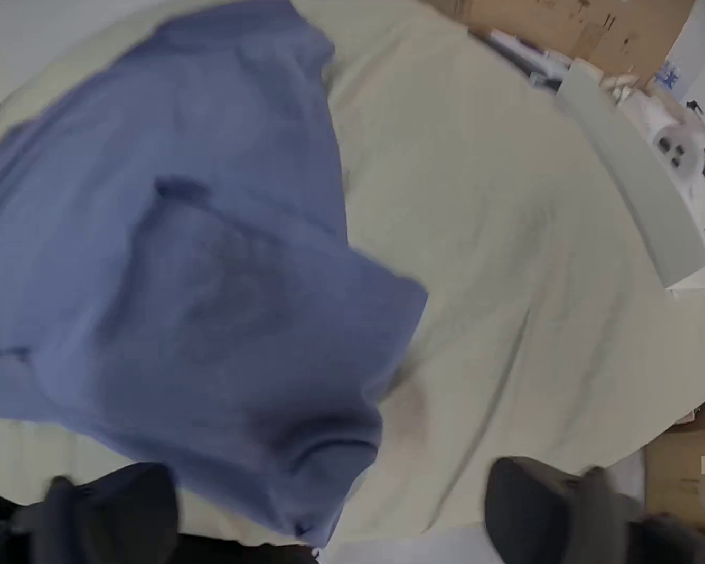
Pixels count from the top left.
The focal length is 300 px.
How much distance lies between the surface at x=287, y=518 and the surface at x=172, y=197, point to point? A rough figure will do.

~19 centimetres

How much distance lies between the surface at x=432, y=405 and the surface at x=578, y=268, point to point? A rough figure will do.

~15 centimetres

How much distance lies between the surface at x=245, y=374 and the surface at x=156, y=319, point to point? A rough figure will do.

~6 centimetres

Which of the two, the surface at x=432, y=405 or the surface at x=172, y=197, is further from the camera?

the surface at x=172, y=197

